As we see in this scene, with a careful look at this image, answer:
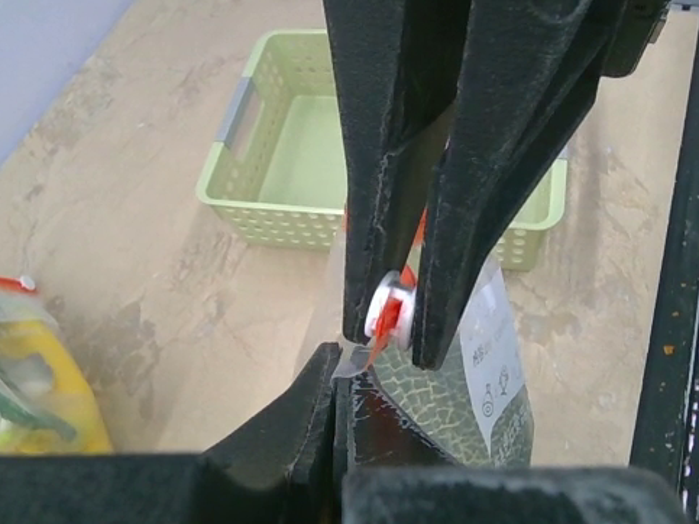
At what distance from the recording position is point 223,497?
40mm

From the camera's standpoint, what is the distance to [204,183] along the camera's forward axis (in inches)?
18.88

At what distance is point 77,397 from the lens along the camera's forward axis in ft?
1.392

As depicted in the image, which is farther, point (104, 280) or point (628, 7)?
point (104, 280)

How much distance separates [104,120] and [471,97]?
672mm

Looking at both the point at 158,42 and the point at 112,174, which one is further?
the point at 158,42

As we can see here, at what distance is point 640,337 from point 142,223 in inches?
18.63

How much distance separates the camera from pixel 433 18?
0.090m

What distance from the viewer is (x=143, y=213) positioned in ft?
1.923

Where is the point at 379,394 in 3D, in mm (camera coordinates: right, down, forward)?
(6, 25, 104)

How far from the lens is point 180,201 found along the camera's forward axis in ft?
1.919

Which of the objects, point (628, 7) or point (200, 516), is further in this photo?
point (628, 7)

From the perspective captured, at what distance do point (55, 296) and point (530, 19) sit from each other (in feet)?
1.883

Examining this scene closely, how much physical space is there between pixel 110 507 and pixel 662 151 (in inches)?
22.67

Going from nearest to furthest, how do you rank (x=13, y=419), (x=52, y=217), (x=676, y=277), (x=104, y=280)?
(x=13, y=419)
(x=676, y=277)
(x=104, y=280)
(x=52, y=217)

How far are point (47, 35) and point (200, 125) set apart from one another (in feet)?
0.784

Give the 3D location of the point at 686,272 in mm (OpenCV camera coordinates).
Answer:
(276, 9, 447)

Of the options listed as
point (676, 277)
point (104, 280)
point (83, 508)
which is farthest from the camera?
point (104, 280)

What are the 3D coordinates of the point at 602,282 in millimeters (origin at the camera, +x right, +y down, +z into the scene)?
(210, 17, 457)

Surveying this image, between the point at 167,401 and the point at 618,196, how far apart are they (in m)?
0.432

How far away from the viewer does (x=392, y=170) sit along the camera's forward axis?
0.100 meters

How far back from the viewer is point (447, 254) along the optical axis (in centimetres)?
10.3

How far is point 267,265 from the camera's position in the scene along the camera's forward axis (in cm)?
52.6
